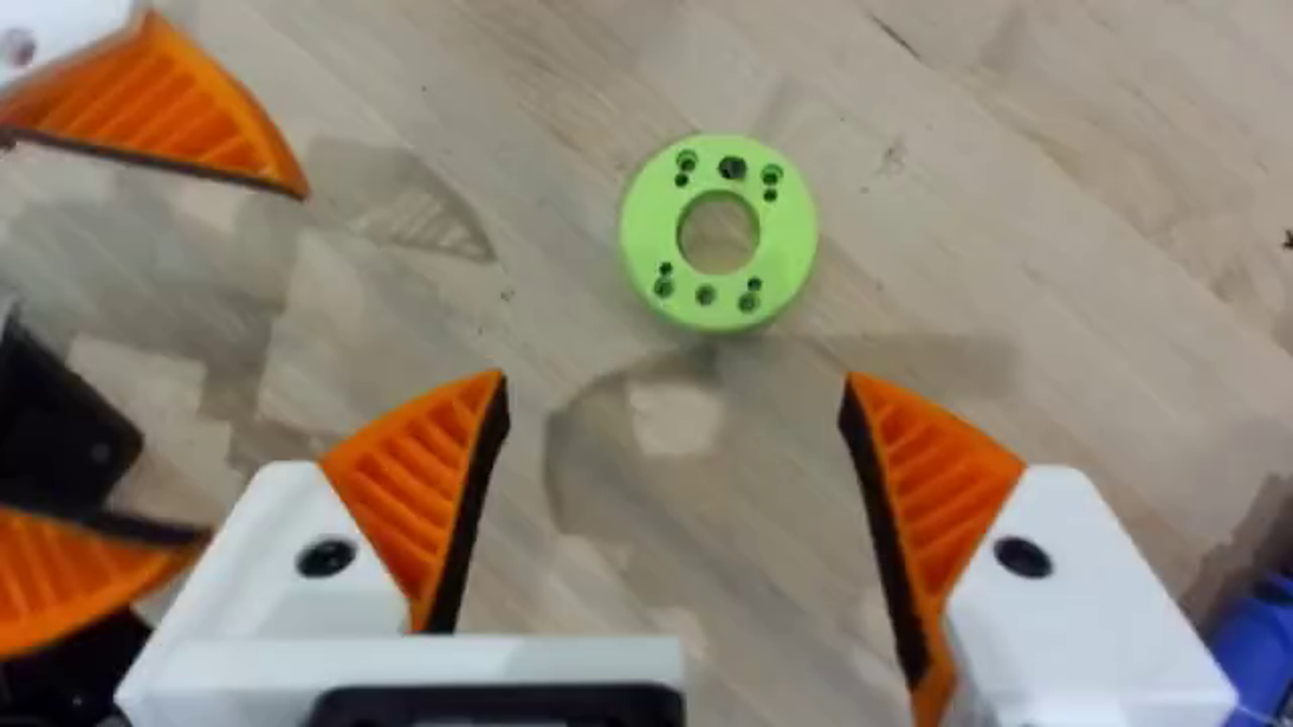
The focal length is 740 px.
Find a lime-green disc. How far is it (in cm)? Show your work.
Pixel: (712, 164)
Edges: (719, 136), (719, 332)
Apparent span = 332 - 136 = 196 px
Physical span ≈ 8.8 cm
Depth = focal length * physical span / apparent span = 740 * 8.8 / 196 = 33.2 cm
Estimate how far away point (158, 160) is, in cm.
19.4
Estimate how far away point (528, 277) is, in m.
0.358
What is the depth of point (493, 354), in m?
0.359
